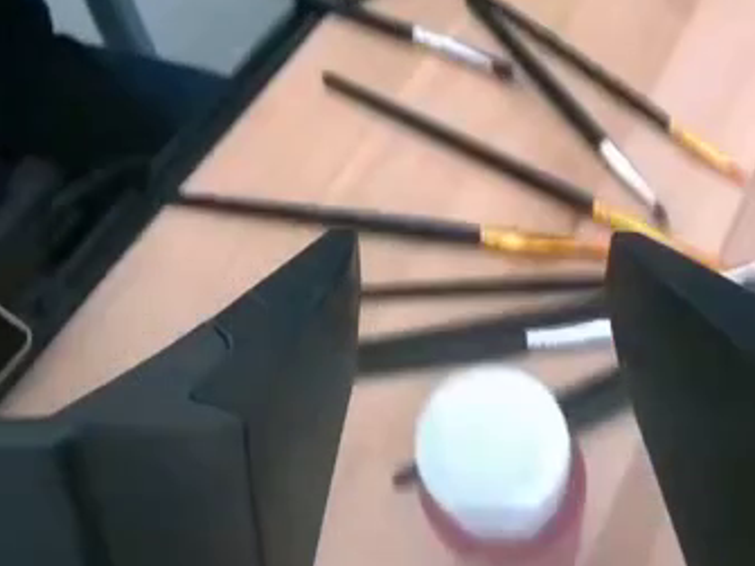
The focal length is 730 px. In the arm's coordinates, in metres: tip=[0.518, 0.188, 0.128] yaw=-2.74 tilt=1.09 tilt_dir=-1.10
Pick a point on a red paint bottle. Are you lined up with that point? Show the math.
Red paint bottle: at (494, 447)
Spot straight below the gripper: (505, 389)
Error right in the picture ≈ -0.002 m
Error up in the picture ≈ -0.010 m
Picture right, in the arm's axes = (cos(yaw), sin(yaw)) = (cos(-2.74), sin(-2.74)) = (-0.920, -0.391)
Picture up, in the arm's axes = (-sin(yaw), cos(yaw)) = (0.391, -0.920)
Move = error right · picture right + error up · picture up = -0.002 · (-0.920, -0.391) + (-0.010) · (0.391, -0.920) = (-0.002, 0.010) m
New position = tip + move = (0.518, 0.188) + (-0.002, 0.010) = (0.516, 0.198) m
Distance to move = √((-0.002)² + 0.010²) = 0.010 m
Lined up (within 0.02 m)? 0.010 < 0.02, so yes
